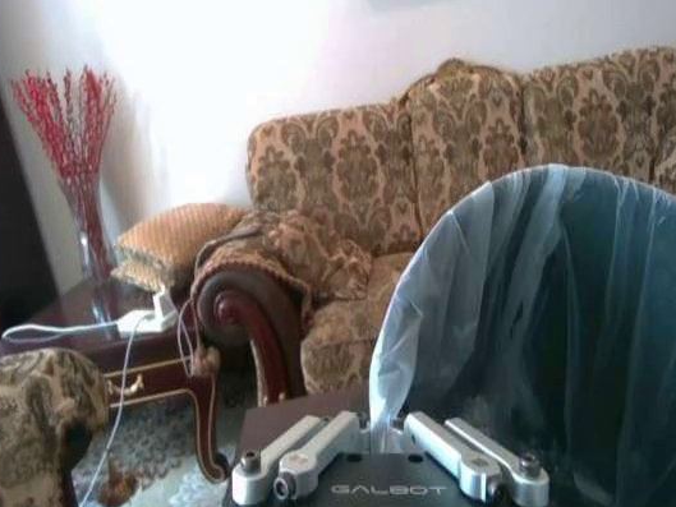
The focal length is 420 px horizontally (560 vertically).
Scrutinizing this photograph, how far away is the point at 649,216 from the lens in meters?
0.222

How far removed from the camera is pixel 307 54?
2.184 m

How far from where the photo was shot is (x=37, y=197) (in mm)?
2274

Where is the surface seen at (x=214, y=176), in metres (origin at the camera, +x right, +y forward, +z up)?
(-0.666, 2.281, 0.310)

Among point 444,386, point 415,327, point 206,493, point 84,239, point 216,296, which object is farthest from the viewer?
point 84,239

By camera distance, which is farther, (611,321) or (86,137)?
(86,137)

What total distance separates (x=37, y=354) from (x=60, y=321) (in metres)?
0.880

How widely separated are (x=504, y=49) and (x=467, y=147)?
0.570 metres

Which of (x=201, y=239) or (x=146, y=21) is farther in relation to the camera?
(x=146, y=21)

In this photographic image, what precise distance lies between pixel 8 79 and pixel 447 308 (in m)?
2.672

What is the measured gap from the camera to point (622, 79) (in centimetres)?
192.6

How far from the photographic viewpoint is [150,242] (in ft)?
5.976

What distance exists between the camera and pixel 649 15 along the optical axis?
7.184 ft

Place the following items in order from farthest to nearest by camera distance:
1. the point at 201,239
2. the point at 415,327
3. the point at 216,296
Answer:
the point at 201,239
the point at 216,296
the point at 415,327

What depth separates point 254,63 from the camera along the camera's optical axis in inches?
85.89

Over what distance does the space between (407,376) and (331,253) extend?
146.8cm

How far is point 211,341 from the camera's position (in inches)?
57.79

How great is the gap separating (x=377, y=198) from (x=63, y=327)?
54.26 inches

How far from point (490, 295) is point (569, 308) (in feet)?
0.169

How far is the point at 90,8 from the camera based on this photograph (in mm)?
2110

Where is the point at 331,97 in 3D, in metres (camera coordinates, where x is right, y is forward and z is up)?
(-0.031, 2.226, 0.620)

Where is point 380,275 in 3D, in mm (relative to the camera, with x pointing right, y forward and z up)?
(177, 1726, -68)

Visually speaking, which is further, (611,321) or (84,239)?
(84,239)
